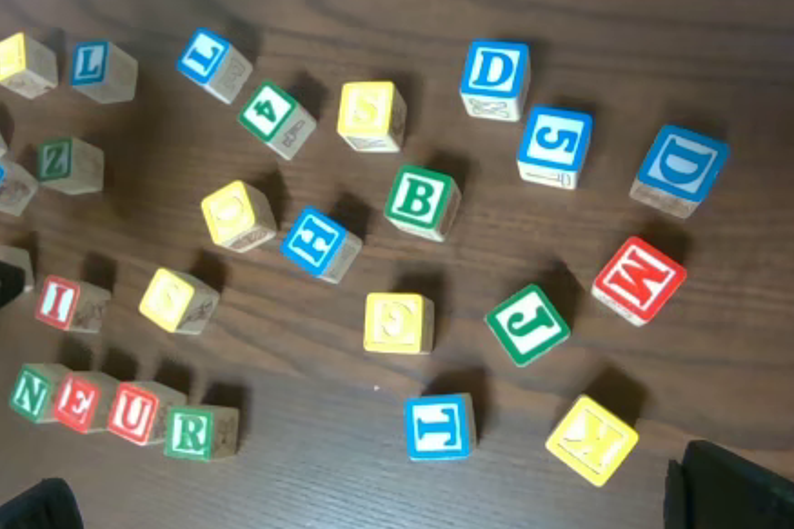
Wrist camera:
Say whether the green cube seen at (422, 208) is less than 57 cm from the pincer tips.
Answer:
Yes.
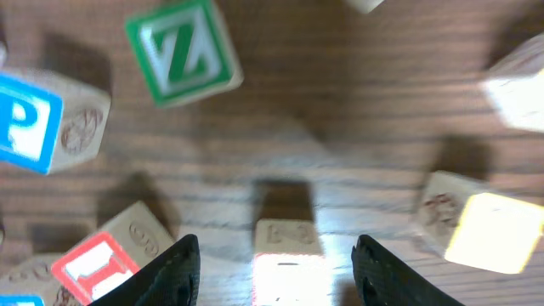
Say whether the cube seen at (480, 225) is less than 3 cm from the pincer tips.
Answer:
No.
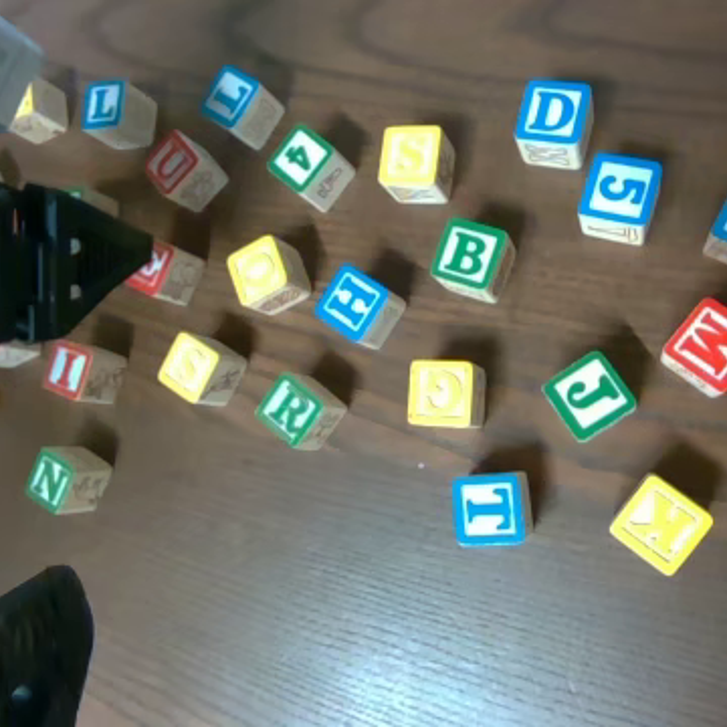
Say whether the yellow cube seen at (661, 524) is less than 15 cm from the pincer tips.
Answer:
No.
